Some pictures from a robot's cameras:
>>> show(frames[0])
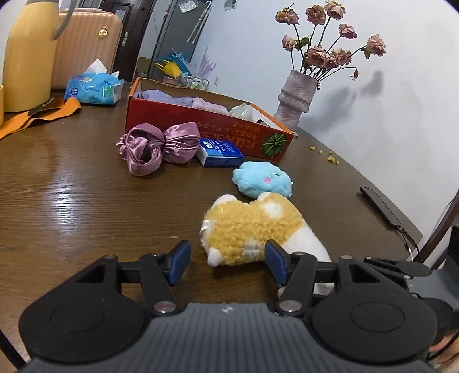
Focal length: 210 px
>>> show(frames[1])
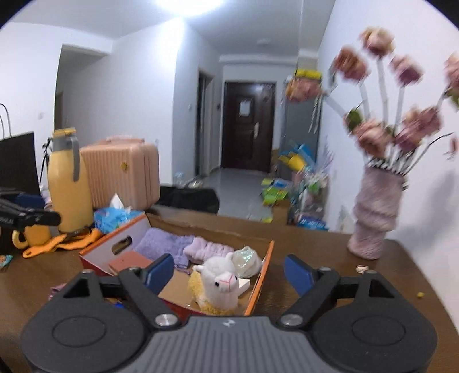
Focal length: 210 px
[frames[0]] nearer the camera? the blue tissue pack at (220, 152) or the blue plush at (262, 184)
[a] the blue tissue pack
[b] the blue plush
[b] the blue plush
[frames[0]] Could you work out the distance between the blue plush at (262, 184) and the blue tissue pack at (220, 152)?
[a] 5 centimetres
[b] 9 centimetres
[b] 9 centimetres
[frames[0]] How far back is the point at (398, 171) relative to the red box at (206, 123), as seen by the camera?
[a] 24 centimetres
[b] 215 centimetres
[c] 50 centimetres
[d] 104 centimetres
[a] 24 centimetres
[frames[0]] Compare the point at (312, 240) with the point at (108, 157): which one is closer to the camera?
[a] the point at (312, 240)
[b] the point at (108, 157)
[a] the point at (312, 240)
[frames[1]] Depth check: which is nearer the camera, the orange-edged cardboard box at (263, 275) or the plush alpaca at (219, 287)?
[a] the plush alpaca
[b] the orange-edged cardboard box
[a] the plush alpaca
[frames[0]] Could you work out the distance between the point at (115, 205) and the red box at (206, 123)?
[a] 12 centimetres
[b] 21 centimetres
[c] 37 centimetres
[b] 21 centimetres
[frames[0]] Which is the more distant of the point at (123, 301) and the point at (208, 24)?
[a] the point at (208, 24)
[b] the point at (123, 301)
[a] the point at (208, 24)
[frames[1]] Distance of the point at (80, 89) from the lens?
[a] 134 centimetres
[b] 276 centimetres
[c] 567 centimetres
[b] 276 centimetres
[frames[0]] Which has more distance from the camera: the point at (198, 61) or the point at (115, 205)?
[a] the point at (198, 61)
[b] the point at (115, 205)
[a] the point at (198, 61)
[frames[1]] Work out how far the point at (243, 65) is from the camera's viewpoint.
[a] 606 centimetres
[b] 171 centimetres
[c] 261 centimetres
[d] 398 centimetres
[d] 398 centimetres
